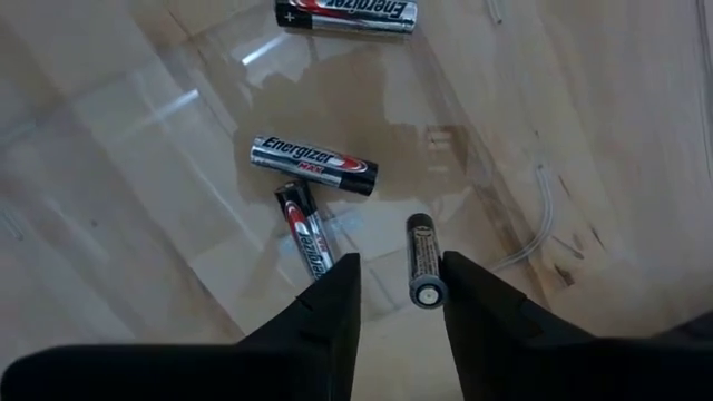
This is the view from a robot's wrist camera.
Operator: Would it be a mistake to describe the small battery seen at [318, 165] as being to the left of the silvery-grey battery seen at [427, 285] in this photo? Format: JSON
Robot: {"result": "no"}
Operator: If this image were mirrored left-to-right, would the silvery-grey battery seen at [427, 285] then be to the right or left of the small battery seen at [318, 165]? Format: JSON
Robot: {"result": "left"}
Operator: If this image loads line by line from the bottom up, which of the dark battery seen at [295, 199] or the silvery-grey battery seen at [427, 285] appears on screen first? Format: JSON
Robot: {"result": "the silvery-grey battery"}
